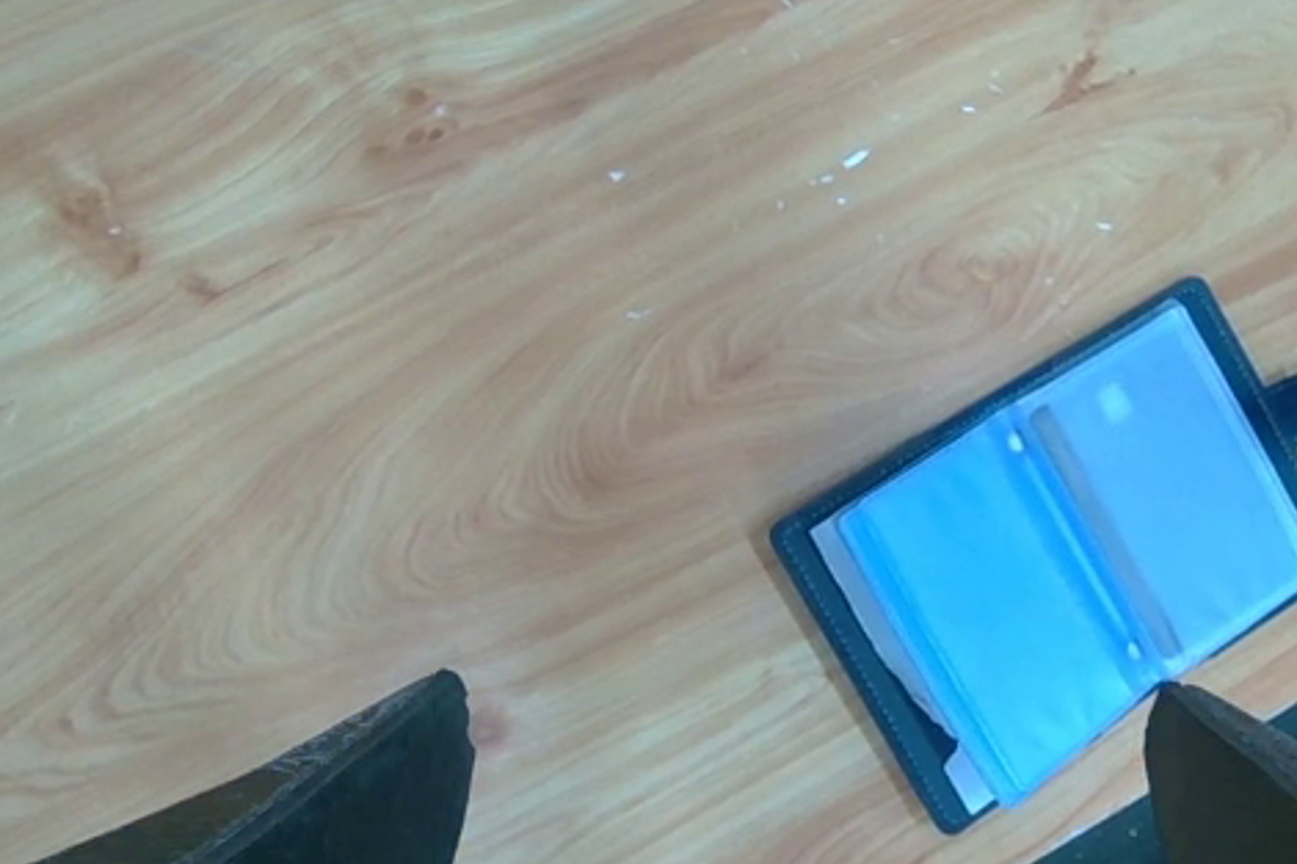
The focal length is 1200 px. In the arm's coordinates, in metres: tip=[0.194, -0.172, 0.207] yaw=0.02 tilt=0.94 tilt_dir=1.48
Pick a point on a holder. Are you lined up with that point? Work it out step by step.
Holder: pixel (1072, 542)
Spot straight below the gripper: (709, 652)
Gap right in the picture ≈ 0.104 m
Gap up in the picture ≈ 0.034 m
Picture right, in the arm's axes = (cos(yaw), sin(yaw)) = (cos(0.02), sin(0.02)) = (1.000, 0.020)
Picture up, in the arm's axes = (-sin(yaw), cos(yaw)) = (-0.020, 1.000)
Move = gap right × picture right + gap up × picture up = 0.104 × (1.000, 0.020) + 0.034 × (-0.020, 1.000) = (0.103, 0.036) m
Target = tip + move = (0.194, -0.172) + (0.103, 0.036) = (0.297, -0.136) m
Length of the move = √(0.103² + 0.036²) = 0.109 m
Lined up (within 0.02 m)? 0.109 ≥ 0.02, so no
